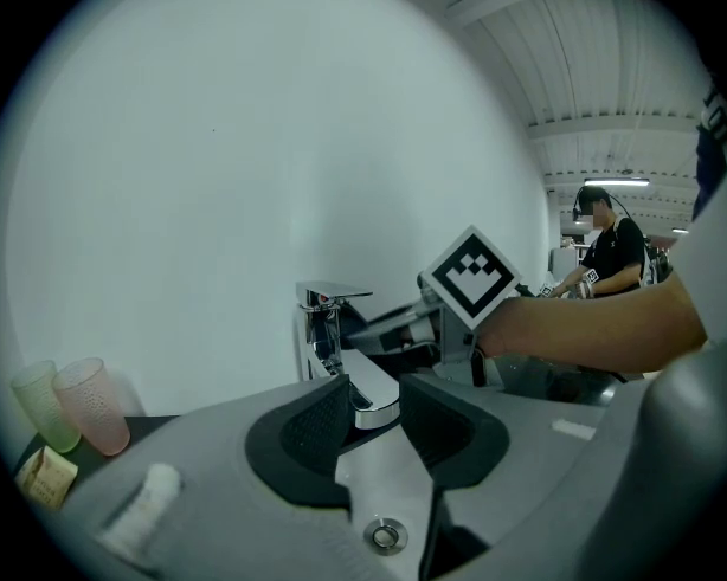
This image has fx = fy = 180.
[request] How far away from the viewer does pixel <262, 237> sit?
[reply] 21.1cm.
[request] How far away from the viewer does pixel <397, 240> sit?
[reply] 33.3cm.
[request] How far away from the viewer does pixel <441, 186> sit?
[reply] 39.2cm.
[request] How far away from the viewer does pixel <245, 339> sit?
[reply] 21.2cm.
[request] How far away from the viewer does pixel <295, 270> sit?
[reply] 24.1cm.
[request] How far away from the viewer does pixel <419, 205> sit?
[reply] 35.6cm.
